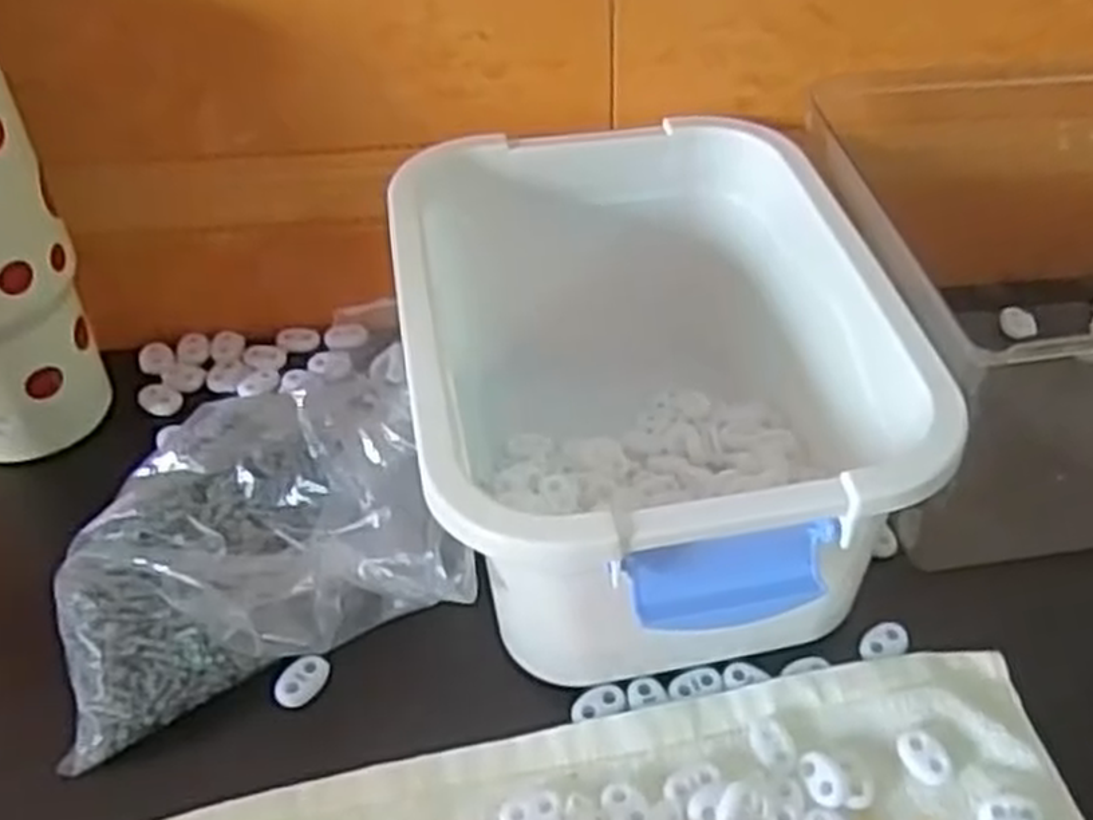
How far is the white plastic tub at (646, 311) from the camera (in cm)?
45.7
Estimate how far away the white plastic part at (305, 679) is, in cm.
41.7
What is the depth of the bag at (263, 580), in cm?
41.7
